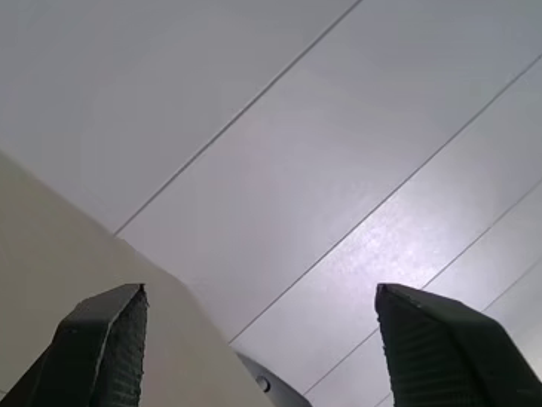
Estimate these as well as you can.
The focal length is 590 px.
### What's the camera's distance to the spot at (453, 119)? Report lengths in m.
1.033 m

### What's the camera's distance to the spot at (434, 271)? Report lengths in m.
1.220 m

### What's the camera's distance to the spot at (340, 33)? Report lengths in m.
0.832 m

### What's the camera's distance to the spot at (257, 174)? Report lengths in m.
0.881 m

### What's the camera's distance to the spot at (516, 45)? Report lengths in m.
1.013 m

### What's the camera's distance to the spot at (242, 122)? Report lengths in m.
0.819 m

